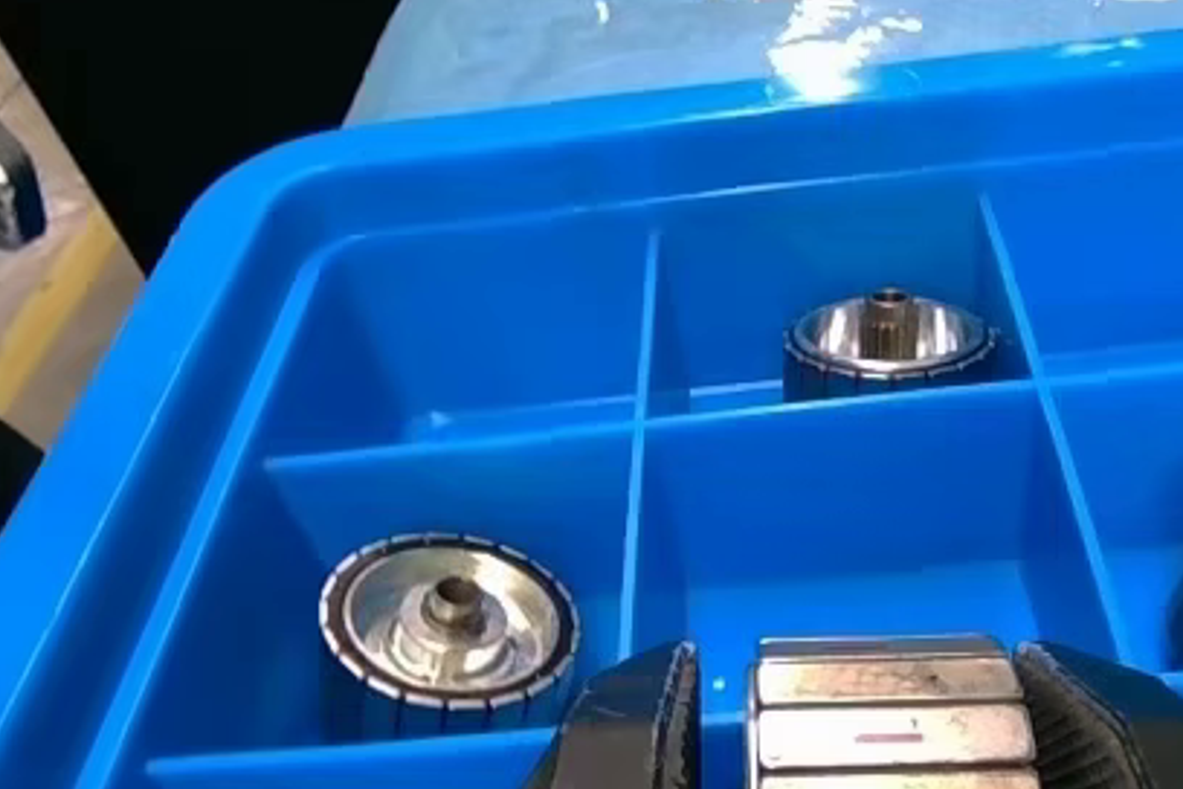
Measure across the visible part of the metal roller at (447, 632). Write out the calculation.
Actual span ≈ 3.1 cm
Opposite edges: (325, 643), (579, 621)
Span in the image = √((579 − 325)² + (643 − 621)²) = 255 px
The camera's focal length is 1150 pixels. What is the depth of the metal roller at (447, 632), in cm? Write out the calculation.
Distance from the camera = focal length × actual span / span in the image = 1150 × 3.1 / 255 = 14.0 cm
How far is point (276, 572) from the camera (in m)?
0.148
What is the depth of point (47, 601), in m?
0.117
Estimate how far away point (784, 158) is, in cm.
16.8
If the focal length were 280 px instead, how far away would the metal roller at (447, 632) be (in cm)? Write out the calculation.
Distance from the camera = focal length × actual span / span in the image = 280 × 3.1 / 255 = 3.4 cm
